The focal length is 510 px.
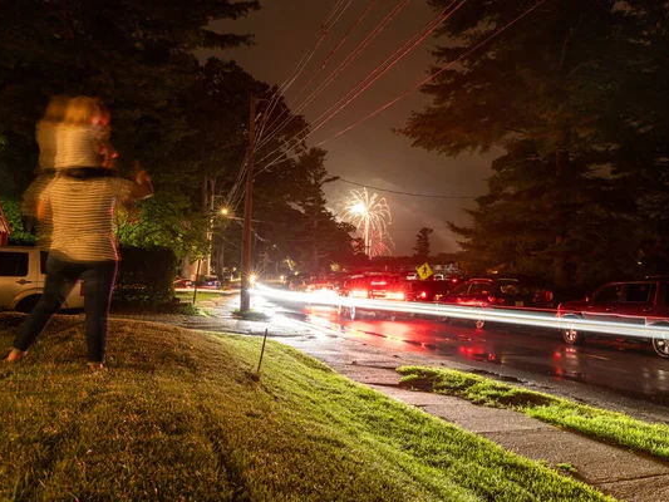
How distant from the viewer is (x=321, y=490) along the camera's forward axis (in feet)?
9.77

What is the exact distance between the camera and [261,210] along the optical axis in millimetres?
61580

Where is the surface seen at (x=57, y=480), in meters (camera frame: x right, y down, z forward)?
(-1.29, 1.07, 2.43)

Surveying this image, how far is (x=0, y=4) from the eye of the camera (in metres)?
8.80

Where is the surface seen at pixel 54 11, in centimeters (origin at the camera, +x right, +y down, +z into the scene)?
(-521, -445, 971)

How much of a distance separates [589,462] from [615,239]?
21062 mm

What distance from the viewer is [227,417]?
365cm

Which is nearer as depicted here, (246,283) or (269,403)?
(269,403)

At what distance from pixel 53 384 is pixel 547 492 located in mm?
3828

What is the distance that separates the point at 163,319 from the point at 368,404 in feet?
34.5

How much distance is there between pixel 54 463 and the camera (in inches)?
102

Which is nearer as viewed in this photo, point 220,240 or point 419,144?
point 419,144

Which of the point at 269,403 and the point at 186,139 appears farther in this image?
the point at 186,139

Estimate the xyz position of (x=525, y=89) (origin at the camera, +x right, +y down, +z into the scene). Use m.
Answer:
(8.54, -7.21, 22.67)

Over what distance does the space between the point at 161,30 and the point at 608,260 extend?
21.0 metres

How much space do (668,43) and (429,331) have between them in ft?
52.9

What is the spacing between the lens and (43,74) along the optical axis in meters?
10.3

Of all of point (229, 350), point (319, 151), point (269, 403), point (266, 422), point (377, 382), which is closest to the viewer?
point (266, 422)

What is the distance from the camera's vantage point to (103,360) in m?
4.28

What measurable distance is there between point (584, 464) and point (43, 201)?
17.8 ft

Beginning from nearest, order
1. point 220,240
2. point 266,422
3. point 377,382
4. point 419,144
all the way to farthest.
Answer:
point 266,422 < point 377,382 < point 419,144 < point 220,240

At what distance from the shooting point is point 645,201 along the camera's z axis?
2370 cm

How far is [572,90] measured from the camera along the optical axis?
64.1ft
